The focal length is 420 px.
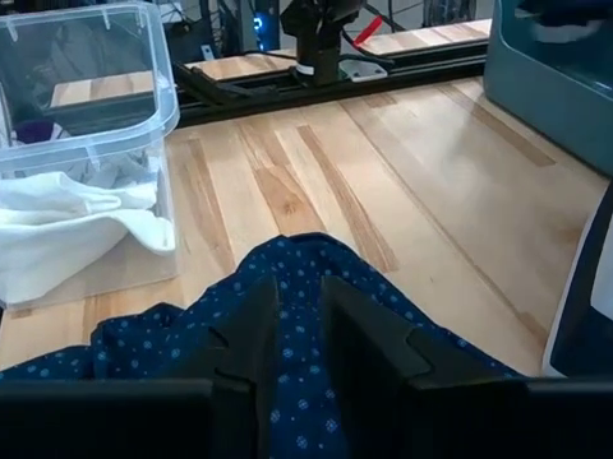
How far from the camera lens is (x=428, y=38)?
0.686m

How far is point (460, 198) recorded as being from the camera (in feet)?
1.349

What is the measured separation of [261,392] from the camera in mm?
65

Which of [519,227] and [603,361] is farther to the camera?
[519,227]

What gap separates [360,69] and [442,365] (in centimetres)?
55.0

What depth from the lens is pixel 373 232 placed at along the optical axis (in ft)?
1.234

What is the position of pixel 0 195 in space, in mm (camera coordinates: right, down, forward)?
(-178, -20, 226)

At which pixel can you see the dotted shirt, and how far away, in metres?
(299, 276), 0.297 metres

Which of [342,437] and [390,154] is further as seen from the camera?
[390,154]

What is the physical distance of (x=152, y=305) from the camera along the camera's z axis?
31.3cm

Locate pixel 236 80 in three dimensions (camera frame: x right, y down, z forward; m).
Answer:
(-0.093, -0.197, 0.542)

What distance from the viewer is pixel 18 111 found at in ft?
1.330

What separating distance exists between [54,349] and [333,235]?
0.238m

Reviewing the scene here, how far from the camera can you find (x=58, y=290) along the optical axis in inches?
11.76

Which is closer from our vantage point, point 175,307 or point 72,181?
point 72,181

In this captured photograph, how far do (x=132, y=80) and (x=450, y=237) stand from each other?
1.190 feet

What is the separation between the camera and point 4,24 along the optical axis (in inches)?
13.80

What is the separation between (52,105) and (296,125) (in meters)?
0.274
